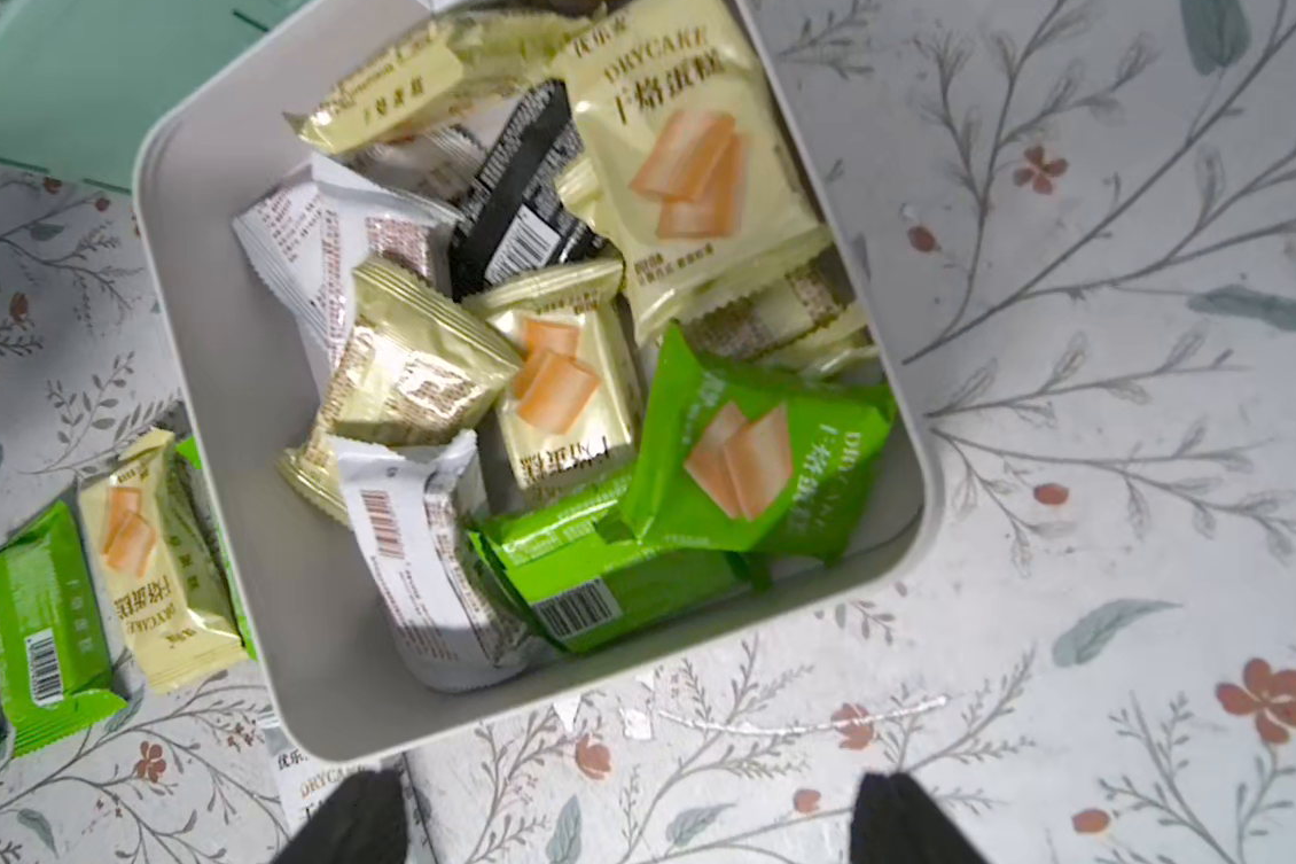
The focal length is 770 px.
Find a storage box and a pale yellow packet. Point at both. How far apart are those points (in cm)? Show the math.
Storage box: pixel (221, 149), depth ≈ 25.0 cm
Pale yellow packet: pixel (159, 580), depth ≈ 28.4 cm
Difference across the image ≈ 14.4 cm
Depth difference = 28.4 − 25.0 = 3.4 cm
Distance = √(difference across the image² + depth difference²) = √(14.4² + 3.4²) = 14.8 cm
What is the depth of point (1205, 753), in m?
0.19
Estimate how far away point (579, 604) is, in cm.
22.1
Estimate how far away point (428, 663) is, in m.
0.25
